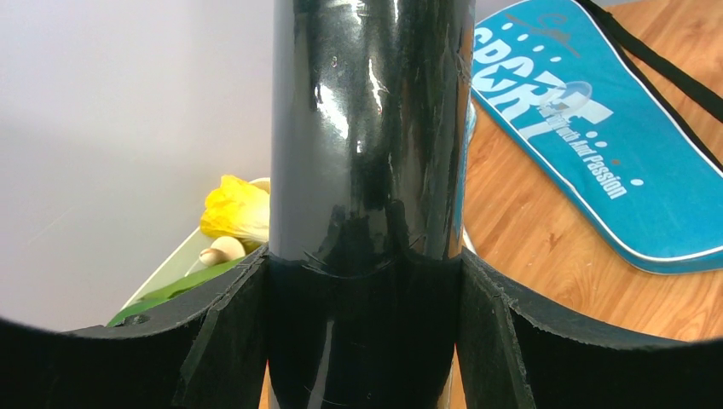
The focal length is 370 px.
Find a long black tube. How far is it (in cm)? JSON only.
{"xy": [373, 55], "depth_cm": 9.3}
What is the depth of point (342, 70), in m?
0.095
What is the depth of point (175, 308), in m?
0.082
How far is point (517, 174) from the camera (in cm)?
48.0
